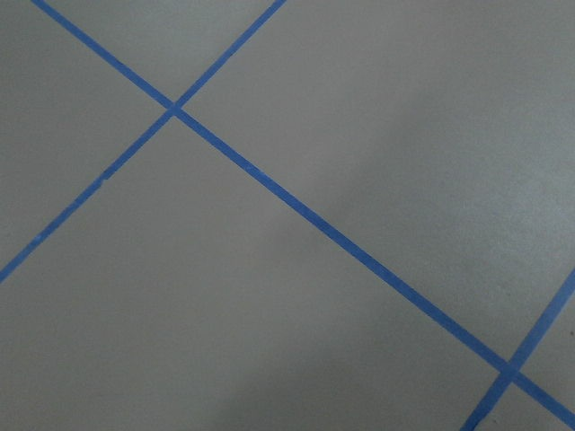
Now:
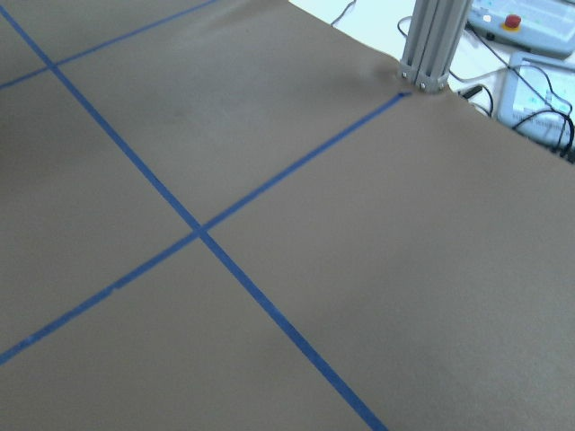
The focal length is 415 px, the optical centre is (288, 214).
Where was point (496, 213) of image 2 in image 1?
[484, 35]
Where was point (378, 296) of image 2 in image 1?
[362, 145]
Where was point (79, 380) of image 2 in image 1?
[92, 265]
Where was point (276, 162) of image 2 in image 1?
[240, 19]
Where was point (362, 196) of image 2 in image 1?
[338, 41]
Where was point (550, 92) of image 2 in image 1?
out of view
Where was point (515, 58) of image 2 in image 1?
out of view
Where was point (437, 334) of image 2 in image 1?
[423, 172]
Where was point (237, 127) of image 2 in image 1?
out of view
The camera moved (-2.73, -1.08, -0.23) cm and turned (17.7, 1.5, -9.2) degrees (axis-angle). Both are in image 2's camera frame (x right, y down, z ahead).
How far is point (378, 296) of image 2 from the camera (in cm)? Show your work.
Same point in image 1: (362, 145)
Lens distortion: small
Corrected for the turn = (362, 145) rotated by (-17.7, -1.5, 9.2) degrees = (351, 286)
Parallax in x = 351 − 378 = -27 px
Pixels from centre = 351 − 288 = 63 px
Depth = (focal length × move right − pixels from centre × move ahead) / parallax = (415 × (-2.73) − 63 × (-0.23)) / (-27) = (-1132.95 − (-14.49)) / (-27) = -1118.46 / (-27) = 41.4 cm
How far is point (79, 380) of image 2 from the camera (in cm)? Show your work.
Same point in image 1: (92, 265)
Lens distortion: small
Corrected for the turn = (92, 265) rotated by (-17.7, -1.5, 9.2) degrees = (45, 368)
Parallax in x = 45 − 79 = -34 px
Pixels from centre = 45 − 288 = -243 px
Depth = (focal length × move right − pixels from centre × move ahead) / parallax = (415 × (-2.73) − (-243) × (-0.23)) / (-34) = (-1132.95 − 55.89) / (-34) = -1188.84 / (-34) = 35.0 cm
